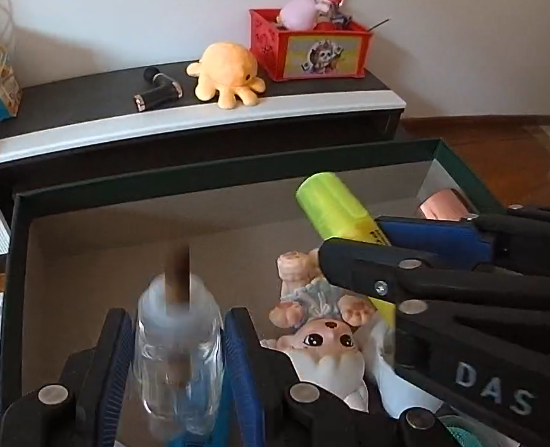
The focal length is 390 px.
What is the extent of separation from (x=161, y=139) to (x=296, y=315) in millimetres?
805

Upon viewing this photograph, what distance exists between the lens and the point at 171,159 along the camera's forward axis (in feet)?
3.055

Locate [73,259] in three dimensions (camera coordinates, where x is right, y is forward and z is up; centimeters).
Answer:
(-11.3, 19.9, -2.1)

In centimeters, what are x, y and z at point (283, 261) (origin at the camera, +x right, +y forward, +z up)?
(0.4, 17.9, -1.7)

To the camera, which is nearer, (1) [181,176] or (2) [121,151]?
(1) [181,176]

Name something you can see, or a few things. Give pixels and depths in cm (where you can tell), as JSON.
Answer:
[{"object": "dark-rimmed box", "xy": [228, 176], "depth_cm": 21.4}, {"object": "doll", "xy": [323, 341], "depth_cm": 16.0}, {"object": "small clear glass bottle", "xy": [178, 366]}]

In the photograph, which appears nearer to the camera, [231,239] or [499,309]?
[499,309]

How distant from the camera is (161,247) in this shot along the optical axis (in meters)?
0.223

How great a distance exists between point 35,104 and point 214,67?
0.501 metres

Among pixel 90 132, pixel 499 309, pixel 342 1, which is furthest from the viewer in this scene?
pixel 342 1

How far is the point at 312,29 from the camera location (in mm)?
1032

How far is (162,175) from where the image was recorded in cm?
19.8

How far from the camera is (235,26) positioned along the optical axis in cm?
110.5

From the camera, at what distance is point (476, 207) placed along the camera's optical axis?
0.238 metres

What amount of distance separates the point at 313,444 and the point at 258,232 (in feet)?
0.607

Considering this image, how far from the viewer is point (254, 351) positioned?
3.74 inches

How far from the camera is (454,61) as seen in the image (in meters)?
1.582

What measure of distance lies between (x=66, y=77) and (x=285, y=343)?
3.725 ft
